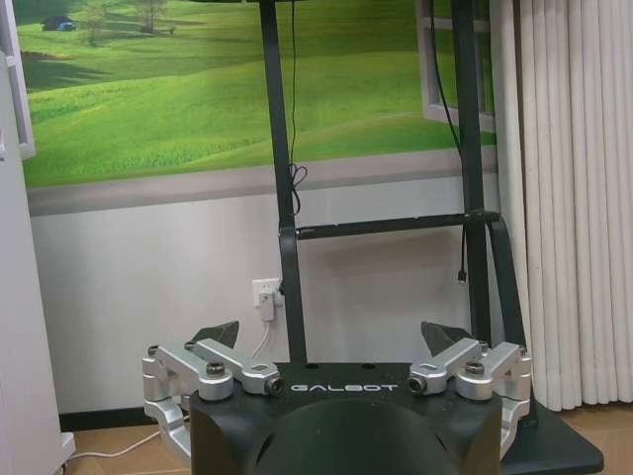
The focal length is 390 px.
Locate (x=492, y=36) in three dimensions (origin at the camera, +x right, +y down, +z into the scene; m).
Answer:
(0.500, -0.567, 1.062)

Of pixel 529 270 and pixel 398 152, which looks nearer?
pixel 529 270

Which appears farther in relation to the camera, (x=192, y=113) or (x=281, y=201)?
(x=192, y=113)

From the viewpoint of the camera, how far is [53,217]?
1165 millimetres

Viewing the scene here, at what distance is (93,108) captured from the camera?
1.14 meters

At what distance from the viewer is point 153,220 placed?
1170 mm

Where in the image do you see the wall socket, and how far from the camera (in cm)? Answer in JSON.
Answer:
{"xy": [266, 294], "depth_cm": 116.1}

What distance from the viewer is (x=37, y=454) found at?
882 mm

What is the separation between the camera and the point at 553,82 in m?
1.01

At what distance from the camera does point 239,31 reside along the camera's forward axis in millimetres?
1125

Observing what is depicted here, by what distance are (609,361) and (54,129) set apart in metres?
1.72

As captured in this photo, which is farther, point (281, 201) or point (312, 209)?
point (312, 209)

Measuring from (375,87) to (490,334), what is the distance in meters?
0.79

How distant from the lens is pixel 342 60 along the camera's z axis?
3.724 feet

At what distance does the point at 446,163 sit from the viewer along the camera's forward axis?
3.823 ft

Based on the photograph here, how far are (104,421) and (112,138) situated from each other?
2.886ft

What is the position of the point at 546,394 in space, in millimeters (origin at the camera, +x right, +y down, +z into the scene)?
(649, 425, 1060)

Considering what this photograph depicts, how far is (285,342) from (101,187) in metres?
0.73
